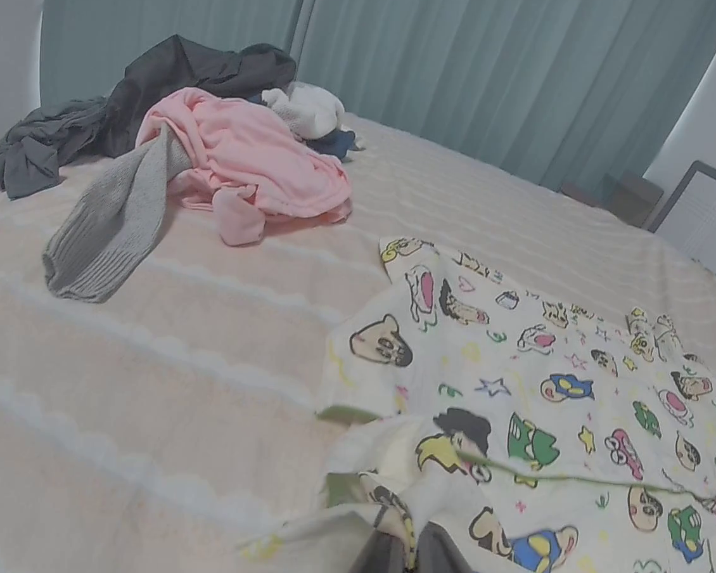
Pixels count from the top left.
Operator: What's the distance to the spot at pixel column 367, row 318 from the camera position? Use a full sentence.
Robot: The camera sees the spot at pixel column 367, row 318 at a depth of 21.8 cm.
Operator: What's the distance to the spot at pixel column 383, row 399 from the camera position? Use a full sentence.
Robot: The camera sees the spot at pixel column 383, row 399 at a depth of 17.3 cm.
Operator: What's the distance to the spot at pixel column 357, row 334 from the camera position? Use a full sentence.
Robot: The camera sees the spot at pixel column 357, row 334 at a depth of 20.5 cm.
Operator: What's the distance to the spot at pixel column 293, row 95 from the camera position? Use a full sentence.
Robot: The camera sees the spot at pixel column 293, row 95 at a depth of 45.9 cm.
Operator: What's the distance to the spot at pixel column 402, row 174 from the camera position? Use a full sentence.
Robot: The camera sees the spot at pixel column 402, row 174 at a depth of 65.0 cm.
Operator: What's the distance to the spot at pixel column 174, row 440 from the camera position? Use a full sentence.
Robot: The camera sees the spot at pixel column 174, row 440 at a depth of 14.9 cm.
